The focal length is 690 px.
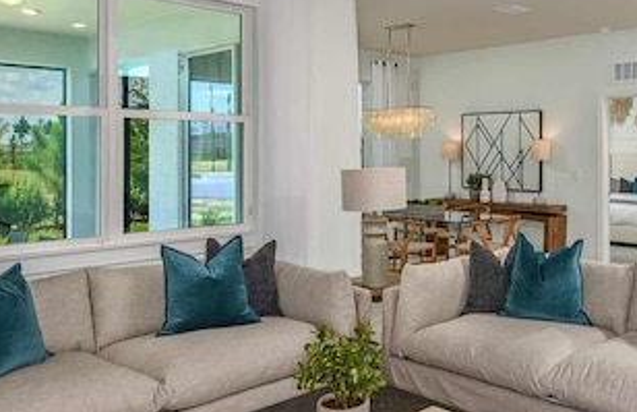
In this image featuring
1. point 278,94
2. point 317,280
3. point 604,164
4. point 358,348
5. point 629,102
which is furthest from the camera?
point 629,102

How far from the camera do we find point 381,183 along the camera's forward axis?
168 inches

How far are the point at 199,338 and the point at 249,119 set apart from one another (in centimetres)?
179

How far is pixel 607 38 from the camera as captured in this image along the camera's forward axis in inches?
284

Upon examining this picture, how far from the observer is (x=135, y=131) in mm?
4386

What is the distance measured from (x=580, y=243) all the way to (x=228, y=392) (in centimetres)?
192

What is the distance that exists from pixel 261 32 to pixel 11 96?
151 cm

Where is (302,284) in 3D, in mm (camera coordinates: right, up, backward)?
(-64, -415, -3832)

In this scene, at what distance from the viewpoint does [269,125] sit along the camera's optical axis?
4.66 metres

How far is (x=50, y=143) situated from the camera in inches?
164

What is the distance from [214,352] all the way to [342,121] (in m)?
2.27

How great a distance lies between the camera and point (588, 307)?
136 inches

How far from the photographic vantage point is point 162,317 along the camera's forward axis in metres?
3.78

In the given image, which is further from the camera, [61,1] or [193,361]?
[61,1]

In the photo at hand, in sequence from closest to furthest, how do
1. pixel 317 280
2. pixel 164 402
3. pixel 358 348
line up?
pixel 358 348 → pixel 164 402 → pixel 317 280

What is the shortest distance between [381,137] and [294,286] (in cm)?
497

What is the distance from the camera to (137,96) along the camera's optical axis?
4383 millimetres

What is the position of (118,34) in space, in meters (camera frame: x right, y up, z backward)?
(-1.13, 1.01, -4.26)

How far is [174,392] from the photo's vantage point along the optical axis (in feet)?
10.2

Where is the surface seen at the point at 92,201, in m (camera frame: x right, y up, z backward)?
(-1.25, 0.04, -4.26)

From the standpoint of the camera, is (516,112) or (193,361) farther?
(516,112)

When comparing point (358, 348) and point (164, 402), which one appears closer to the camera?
point (358, 348)

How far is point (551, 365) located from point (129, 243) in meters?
2.52
